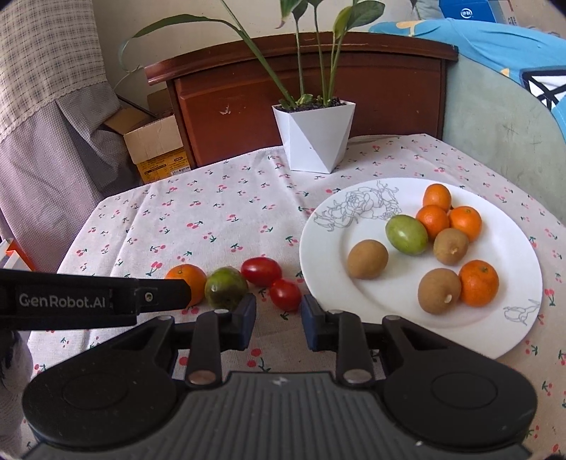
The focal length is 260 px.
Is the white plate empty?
No, there are several small round items on it.
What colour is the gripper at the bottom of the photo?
Black.
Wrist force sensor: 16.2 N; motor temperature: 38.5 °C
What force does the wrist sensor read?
The wrist force sensor reads 16.2 N.
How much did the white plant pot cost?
The photo can't show that.
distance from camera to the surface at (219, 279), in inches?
6.5
